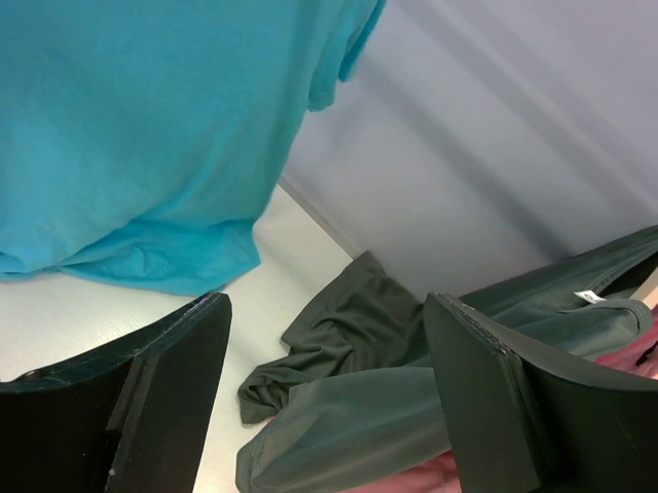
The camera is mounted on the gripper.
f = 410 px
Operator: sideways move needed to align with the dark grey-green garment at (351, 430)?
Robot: Right by 1.5 cm
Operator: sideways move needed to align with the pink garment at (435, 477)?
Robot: Right by 7.9 cm
